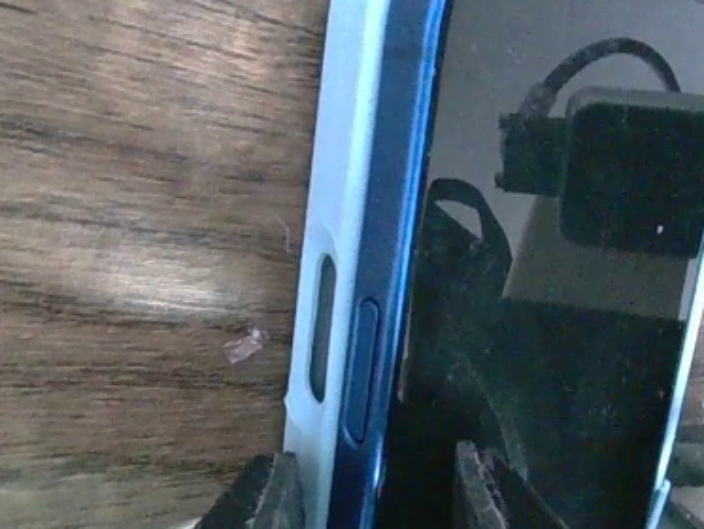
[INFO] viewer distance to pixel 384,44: 8.1 centimetres
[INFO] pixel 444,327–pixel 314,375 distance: 1.8 centimetres
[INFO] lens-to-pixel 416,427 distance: 9.2 centimetres
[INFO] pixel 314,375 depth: 9.5 centimetres
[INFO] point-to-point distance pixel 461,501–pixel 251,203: 4.2 centimetres
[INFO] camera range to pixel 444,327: 9.1 centimetres
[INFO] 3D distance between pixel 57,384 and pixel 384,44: 5.2 centimetres
